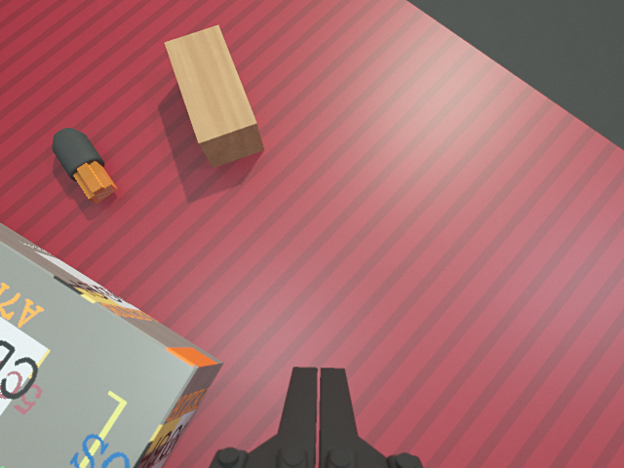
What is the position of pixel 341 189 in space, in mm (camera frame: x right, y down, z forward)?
(14, -21, 188)

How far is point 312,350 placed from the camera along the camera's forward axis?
0.553 ft

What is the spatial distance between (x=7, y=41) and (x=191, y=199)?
14.0 centimetres

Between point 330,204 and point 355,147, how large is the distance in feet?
0.10

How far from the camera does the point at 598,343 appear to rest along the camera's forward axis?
167 mm

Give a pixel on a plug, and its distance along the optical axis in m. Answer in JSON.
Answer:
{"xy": [83, 164], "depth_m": 0.181}

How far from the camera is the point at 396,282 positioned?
0.18m

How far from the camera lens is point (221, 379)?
16.6cm

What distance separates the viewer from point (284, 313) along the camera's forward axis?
173 mm

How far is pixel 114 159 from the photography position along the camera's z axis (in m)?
0.20

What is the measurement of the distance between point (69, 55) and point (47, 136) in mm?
48

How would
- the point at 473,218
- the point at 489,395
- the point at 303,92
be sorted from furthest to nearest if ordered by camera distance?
the point at 303,92
the point at 473,218
the point at 489,395

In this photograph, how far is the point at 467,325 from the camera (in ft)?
0.56

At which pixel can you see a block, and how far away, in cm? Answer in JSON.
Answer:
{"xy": [214, 97], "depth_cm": 17.5}

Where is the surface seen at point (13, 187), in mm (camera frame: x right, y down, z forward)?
(-143, -22, 192)

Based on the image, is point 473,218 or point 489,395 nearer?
point 489,395

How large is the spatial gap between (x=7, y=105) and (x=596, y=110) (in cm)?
148.4

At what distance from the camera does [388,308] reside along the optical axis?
17.3 centimetres

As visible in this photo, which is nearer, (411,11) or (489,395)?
(489,395)
